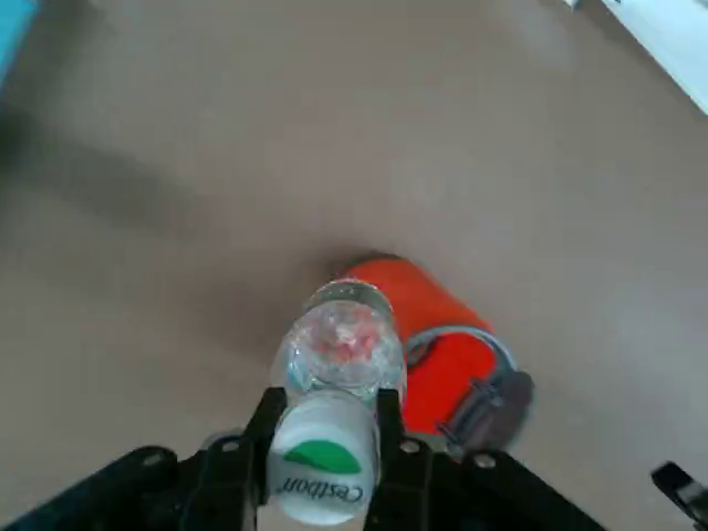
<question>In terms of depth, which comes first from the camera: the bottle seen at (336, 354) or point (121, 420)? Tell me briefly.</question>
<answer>Going with the bottle seen at (336, 354).</answer>
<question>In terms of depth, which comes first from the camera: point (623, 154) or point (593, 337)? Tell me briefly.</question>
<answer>Going with point (623, 154).</answer>
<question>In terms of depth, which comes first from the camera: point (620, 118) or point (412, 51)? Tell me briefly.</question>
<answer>Going with point (412, 51).</answer>
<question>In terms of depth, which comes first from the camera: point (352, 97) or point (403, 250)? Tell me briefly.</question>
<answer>Going with point (352, 97).</answer>
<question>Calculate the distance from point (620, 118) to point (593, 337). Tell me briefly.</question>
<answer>approx 35.3cm</answer>
